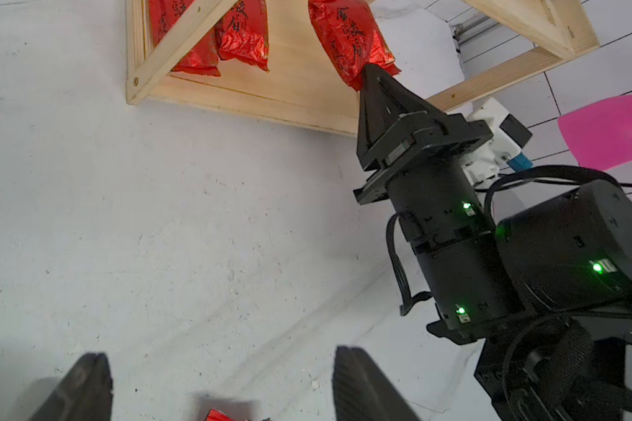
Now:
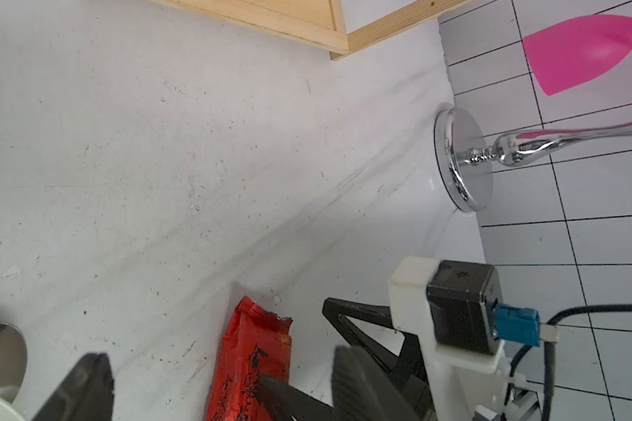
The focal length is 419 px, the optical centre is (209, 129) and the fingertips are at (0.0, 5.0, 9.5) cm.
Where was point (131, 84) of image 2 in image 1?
[178, 179]
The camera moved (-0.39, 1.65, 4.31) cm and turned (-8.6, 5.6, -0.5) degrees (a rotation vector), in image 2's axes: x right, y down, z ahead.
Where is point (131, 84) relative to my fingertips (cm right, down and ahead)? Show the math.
Match in image 1: (178, 179)
Lens distortion: small, but non-square pixels can throw off triangulation
Estimated depth ≈ 29.7 cm
Right of the camera ≈ -5.5 cm
Down from the camera ≈ -3.0 cm
From the fingertips = (right, down, depth) - fingertips = (-5.5, -3.0, 29.7) - (0.0, 5.0, 9.5) = (-5.5, -8.0, 20.2) cm
Would the fingertips close on that exact spot? no
